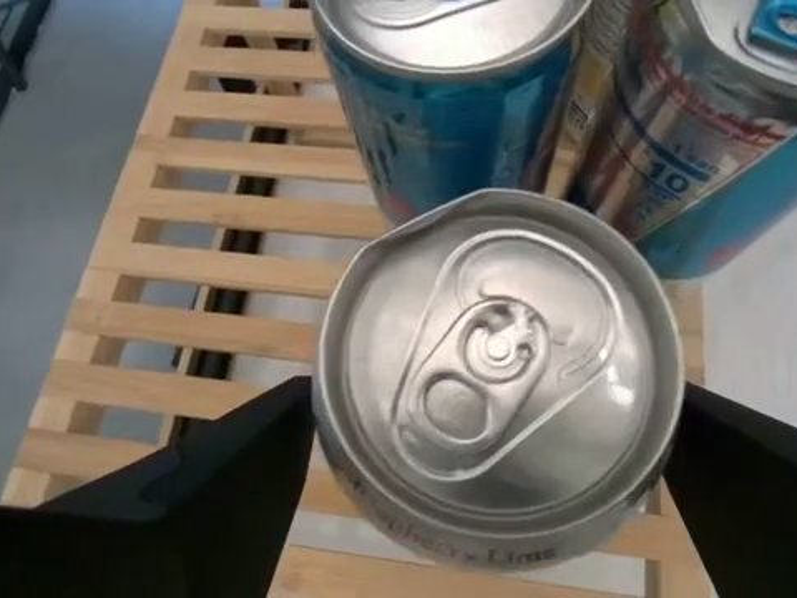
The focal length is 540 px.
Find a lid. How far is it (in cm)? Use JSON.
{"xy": [419, 35], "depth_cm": 8.5}
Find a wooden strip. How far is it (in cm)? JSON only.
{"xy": [195, 329], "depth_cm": 20.9}
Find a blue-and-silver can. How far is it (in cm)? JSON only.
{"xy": [452, 68], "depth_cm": 8.3}
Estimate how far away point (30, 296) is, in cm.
124.5
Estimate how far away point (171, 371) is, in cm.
20.9
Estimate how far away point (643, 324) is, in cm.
8.6
